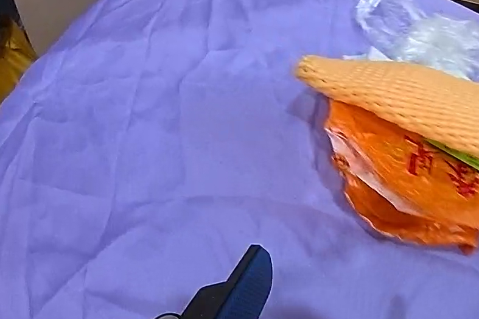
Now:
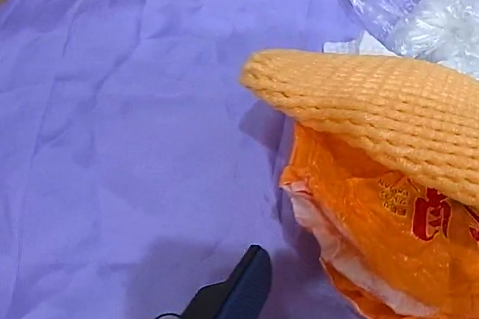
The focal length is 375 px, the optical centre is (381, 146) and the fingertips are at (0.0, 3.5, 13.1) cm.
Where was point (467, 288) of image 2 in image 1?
[444, 203]
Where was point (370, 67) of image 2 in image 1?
[377, 66]
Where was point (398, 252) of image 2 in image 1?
[398, 179]
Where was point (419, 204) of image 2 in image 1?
[412, 156]
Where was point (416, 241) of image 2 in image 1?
[409, 176]
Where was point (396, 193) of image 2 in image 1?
[396, 148]
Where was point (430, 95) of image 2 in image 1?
[415, 80]
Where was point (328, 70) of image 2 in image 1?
[349, 67]
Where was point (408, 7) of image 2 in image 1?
[403, 30]
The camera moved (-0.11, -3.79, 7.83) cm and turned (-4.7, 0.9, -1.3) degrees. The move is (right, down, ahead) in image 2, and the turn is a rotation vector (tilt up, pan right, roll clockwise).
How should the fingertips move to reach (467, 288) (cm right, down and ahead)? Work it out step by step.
Match in image 1: (444, 203)
Lens distortion: too large to triangulate
Depth by eye ≈ 13.7 cm
Right of the camera ≈ 3.3 cm
Down from the camera ≈ 5.6 cm
From the fingertips = (right, down, depth) - fingertips = (3.3, 5.6, 13.7) - (0.0, 3.5, 13.1) = (3.3, 2.1, 0.6) cm
Between the fingers? no
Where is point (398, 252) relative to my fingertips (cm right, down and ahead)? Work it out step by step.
Match in image 1: (398, 179)
Lens distortion: small
Without the rotation = (398, 179) rotated by (4.7, -0.9, 1.3) degrees = (392, 148)
Disparity in y = 148 - 252 = -104 px
Pixels from centre = 148 - 146 = 2 px
Depth = (focal length · move down - pixels from centre · move ahead) / disparity = (375 · (-3.79) - 2 · 7.83) / (-104) = (-1421.25 - 15.66) / (-104) = -1436.91 / (-104) = 13.8 cm
Right of the camera = (x - centre x) · depth / focal length = (398 - 381) · 13.8 / 375 = 0.6 cm
Down from the camera = (y - centre y) · depth / focal length = (252 - 146) · 13.8 / 375 = 3.9 cm
From the fingertips = (right, down, depth) - fingertips = (0.6, 3.9, 13.8) - (0.0, 3.5, 13.1) = (0.6, 0.4, 0.7) cm
Between the fingers? maybe
